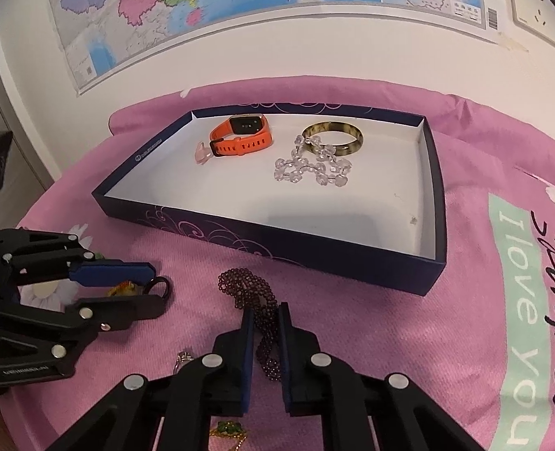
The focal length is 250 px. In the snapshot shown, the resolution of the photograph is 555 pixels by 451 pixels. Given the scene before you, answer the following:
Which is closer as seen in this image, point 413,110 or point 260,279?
point 260,279

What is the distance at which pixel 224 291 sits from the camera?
0.141 meters

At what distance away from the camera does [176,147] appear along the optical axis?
0.296m

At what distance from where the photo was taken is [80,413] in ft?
0.287

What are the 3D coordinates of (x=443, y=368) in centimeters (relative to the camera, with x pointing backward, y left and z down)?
(-8.9, -8.4, 6.7)

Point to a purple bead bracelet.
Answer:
(258, 307)

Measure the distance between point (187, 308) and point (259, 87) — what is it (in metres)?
0.323

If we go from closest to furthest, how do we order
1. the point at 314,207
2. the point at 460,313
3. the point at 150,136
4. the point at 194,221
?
1. the point at 460,313
2. the point at 194,221
3. the point at 314,207
4. the point at 150,136

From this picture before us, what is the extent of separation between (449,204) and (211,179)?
0.207 metres

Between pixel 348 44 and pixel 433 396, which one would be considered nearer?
pixel 433 396

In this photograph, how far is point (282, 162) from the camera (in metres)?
0.225

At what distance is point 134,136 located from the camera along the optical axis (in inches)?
16.38

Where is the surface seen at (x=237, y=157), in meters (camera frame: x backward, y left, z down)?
(-0.247, 0.039, -0.069)

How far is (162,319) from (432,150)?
23.1 cm

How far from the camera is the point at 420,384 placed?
0.088 m

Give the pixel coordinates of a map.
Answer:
(221,7)

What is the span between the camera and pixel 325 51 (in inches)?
10.91

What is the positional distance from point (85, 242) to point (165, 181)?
10.7 cm

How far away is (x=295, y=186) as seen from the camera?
200mm
